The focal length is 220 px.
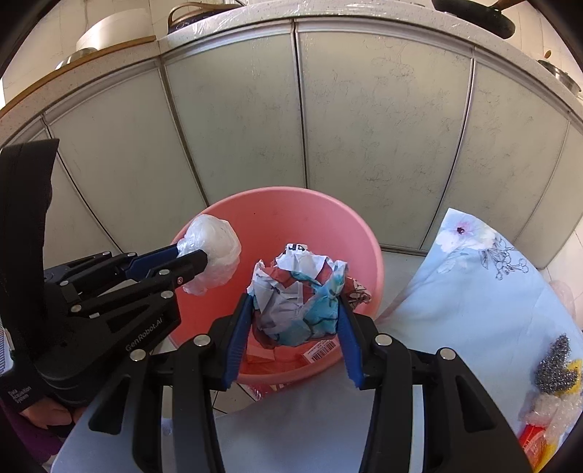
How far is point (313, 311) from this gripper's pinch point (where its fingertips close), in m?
0.021

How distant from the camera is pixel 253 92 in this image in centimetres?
45.2

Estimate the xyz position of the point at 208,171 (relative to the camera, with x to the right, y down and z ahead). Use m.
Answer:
(-0.275, -0.226, 0.678)

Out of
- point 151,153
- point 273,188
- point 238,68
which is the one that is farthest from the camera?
point 151,153

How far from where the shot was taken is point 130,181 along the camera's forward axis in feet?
1.462

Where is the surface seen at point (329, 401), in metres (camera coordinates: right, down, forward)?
(0.026, 0.112, 0.125)

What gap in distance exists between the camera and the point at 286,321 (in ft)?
0.372

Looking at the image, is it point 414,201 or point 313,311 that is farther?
point 414,201

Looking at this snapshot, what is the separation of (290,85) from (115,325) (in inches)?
20.85

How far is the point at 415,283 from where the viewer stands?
0.668ft

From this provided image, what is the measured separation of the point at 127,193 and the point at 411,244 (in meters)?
0.868

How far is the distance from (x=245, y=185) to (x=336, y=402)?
0.659 meters

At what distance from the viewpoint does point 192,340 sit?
0.239 feet

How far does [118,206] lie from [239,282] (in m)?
0.390

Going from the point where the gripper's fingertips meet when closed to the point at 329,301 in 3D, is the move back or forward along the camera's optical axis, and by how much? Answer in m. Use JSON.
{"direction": "back", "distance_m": 0.018}

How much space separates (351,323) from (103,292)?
6.45 inches

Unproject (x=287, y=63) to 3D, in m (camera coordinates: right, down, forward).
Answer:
(-0.010, -0.390, 0.381)

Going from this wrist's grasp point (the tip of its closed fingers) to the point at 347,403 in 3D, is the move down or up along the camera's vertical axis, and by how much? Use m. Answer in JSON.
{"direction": "down", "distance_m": 0.078}

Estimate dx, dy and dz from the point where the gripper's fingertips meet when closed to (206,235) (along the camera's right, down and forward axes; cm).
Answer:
(-7.0, -4.0, 4.2)

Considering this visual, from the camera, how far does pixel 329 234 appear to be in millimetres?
275

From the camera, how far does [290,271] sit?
4.67 inches

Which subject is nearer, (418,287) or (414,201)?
(418,287)

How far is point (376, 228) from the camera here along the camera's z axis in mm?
684

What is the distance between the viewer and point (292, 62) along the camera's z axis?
0.378 metres

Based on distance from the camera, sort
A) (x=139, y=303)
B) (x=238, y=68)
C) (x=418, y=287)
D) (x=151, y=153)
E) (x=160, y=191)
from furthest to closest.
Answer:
(x=160, y=191) → (x=151, y=153) → (x=238, y=68) → (x=418, y=287) → (x=139, y=303)

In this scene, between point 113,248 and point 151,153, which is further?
point 151,153

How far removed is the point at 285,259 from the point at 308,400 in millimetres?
101
